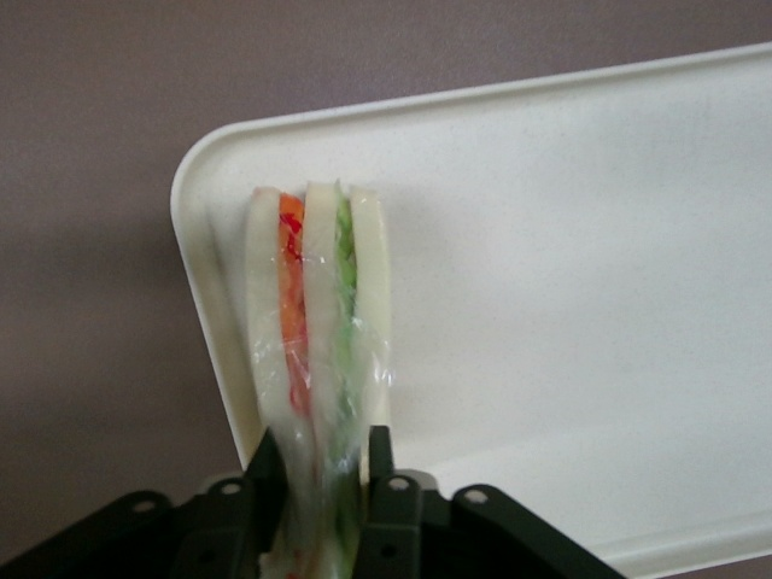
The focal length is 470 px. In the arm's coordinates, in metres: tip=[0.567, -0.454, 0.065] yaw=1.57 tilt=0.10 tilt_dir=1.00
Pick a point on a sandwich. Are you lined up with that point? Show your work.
Sandwich: at (316, 316)
Going straight down, the gripper lands at: (354, 445)
Error right in the image ≈ -0.010 m
Error up in the image ≈ 0.048 m
Image right, in the arm's axes = (cos(yaw), sin(yaw)) = (cos(1.57), sin(1.57)) = (0.001, 1.000)
Image up, in the arm's axes = (-sin(yaw), cos(yaw)) = (-1.000, 0.001)
Move = error right * image right + error up * image up = -0.010 * (0.001, 1.000) + 0.048 * (-1.000, 0.001) = (-0.048, -0.010) m
Target = tip + move = (0.567, -0.454) + (-0.048, -0.010) = (0.519, -0.464) m
Distance to move = sqrt((-0.048)^2 + (-0.010)^2) = 0.049 m
Lined up (within 0.02 m)? 0.049 >= 0.02, so no
